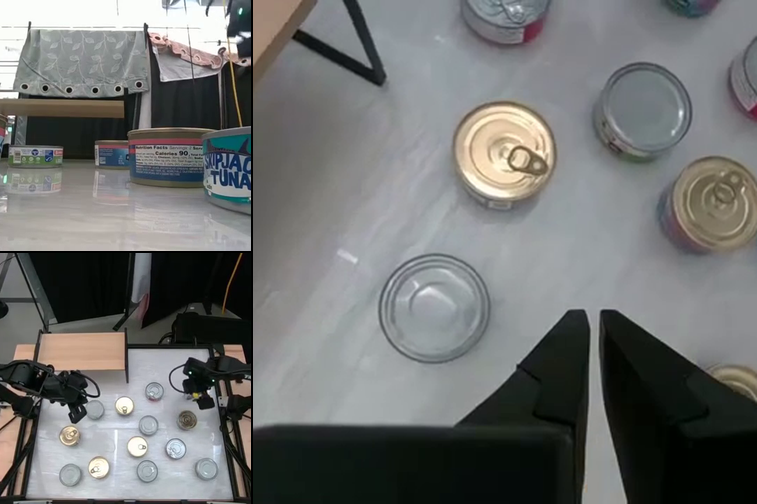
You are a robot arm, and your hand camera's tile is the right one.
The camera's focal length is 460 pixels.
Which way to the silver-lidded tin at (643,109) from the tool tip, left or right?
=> right
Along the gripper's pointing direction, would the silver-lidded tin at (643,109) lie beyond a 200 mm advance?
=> Yep.
